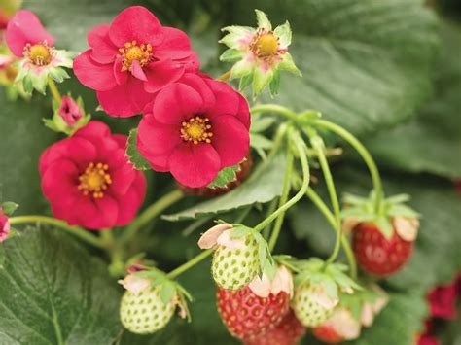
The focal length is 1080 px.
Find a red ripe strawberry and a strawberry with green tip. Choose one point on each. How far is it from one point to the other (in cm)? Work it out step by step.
Red ripe strawberry: at (228, 187), depth ~ 40.5 cm
Strawberry with green tip: at (381, 232), depth ~ 42.6 cm
Offset across the image ~ 6.3 cm
Depth offset = 42.6 - 40.5 = 2.1 cm
Straight-line distance = sqrt(offset across the image**2 + depth offset**2) = sqrt(6.3**2 + 2.1**2) = 6.6 cm
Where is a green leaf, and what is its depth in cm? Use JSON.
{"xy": [245, 192], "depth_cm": 39.1}
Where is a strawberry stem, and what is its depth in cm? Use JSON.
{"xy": [331, 189], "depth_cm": 38.2}
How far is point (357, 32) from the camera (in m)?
0.473
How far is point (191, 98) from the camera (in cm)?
34.8
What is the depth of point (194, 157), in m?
0.353
